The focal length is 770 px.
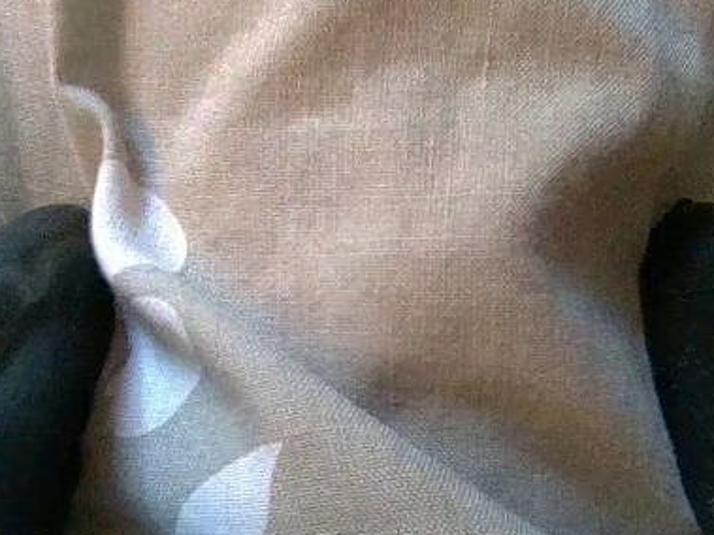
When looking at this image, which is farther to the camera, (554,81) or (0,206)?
(0,206)

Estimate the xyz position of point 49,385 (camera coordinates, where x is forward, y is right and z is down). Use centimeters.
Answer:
(7.5, -3.1, 1.2)

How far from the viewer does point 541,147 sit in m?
0.074

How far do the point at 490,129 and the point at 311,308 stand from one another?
2.5cm

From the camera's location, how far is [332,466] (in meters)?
0.075

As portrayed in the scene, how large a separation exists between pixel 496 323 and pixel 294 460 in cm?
2.4

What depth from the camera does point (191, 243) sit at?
0.083 meters

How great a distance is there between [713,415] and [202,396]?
0.178 feet

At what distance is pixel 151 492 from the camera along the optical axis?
0.081m

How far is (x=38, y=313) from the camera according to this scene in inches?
2.85

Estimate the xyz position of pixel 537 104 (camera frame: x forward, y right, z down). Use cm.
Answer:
(7.5, 1.8, -1.6)

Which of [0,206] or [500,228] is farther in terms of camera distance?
[0,206]

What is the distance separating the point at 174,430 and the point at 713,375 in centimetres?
5.8

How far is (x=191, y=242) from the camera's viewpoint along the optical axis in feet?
0.274

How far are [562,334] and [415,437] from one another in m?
0.018

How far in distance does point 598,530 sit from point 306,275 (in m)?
0.041

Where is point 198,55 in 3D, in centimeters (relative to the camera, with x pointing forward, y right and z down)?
(8.3, -1.7, -2.3)

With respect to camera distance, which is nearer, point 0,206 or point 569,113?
point 569,113

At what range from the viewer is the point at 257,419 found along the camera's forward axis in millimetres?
77

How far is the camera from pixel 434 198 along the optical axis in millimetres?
75

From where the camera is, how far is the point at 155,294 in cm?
8.2
